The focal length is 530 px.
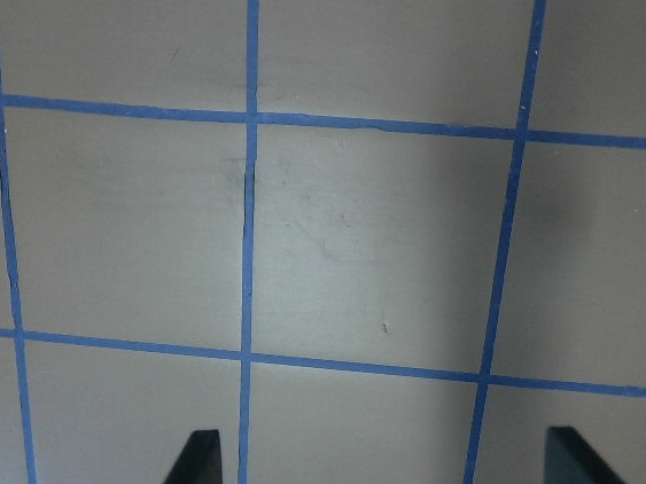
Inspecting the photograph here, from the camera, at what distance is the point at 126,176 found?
1.674 ft

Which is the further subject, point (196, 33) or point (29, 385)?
point (29, 385)

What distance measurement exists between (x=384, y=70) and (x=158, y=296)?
0.31m

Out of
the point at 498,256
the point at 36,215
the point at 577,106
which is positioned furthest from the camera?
the point at 36,215

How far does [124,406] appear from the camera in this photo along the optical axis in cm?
57.1

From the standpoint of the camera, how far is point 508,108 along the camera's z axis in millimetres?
460

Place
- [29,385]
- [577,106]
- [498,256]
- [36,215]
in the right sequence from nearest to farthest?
1. [577,106]
2. [498,256]
3. [36,215]
4. [29,385]

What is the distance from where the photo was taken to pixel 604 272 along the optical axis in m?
0.48

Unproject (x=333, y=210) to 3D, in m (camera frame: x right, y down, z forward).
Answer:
(0.010, -0.030, 0.497)

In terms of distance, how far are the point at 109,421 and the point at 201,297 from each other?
182 mm

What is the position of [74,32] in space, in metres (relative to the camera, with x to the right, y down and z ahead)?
(-0.223, -0.188, 0.484)

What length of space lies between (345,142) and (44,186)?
0.968ft

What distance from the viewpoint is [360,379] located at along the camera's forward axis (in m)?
0.54

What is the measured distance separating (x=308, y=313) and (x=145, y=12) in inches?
12.28

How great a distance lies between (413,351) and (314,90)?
0.875ft

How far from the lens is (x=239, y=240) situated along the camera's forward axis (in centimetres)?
51.4

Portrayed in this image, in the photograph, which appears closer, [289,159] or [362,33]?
[362,33]

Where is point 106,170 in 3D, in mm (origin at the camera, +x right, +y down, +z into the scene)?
(-206, -68, 511)

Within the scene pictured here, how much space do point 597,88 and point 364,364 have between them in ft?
1.08

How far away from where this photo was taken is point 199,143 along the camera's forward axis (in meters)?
0.50

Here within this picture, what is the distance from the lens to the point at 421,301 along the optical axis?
1.671 ft

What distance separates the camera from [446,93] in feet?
1.52
